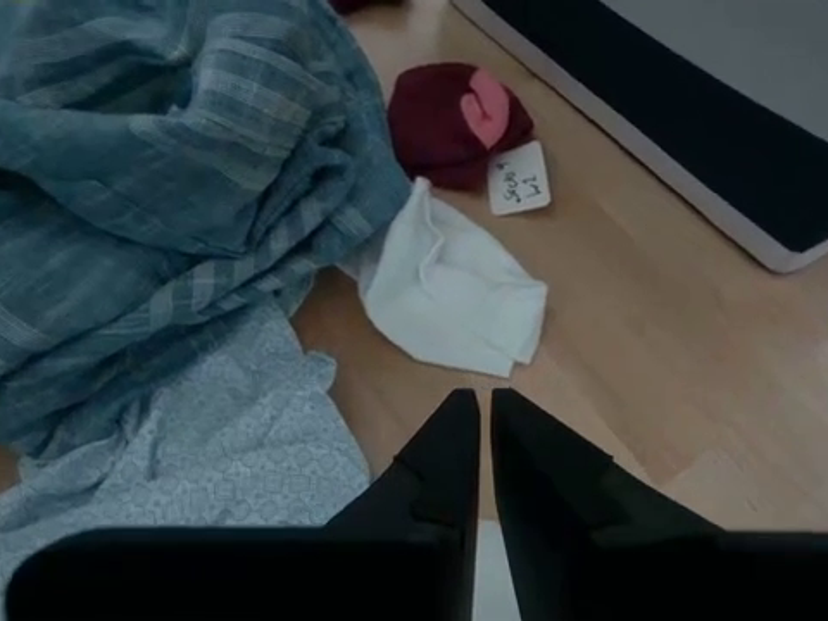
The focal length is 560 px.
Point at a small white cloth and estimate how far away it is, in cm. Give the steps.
Pixel: (452, 294)
Edge pixels: (384, 236), (522, 363)
Apparent size = sqrt((522 - 384)^2 + (363 - 236)^2) = 188 px
Physical size: about 9.5 cm
Distance = focal length * physical size / apparent size = 560 * 9.5 / 188 = 28.3 cm
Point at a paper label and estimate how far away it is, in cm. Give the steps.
Pixel: (520, 180)
Edge pixels: (488, 182), (546, 173)
Apparent size = sqrt((546 - 488)^2 + (182 - 173)^2) = 59 px
Physical size: about 3.6 cm
Distance = focal length * physical size / apparent size = 560 * 3.6 / 59 = 34.2 cm
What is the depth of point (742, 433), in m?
0.269
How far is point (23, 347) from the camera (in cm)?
21.2
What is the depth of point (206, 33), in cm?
19.6
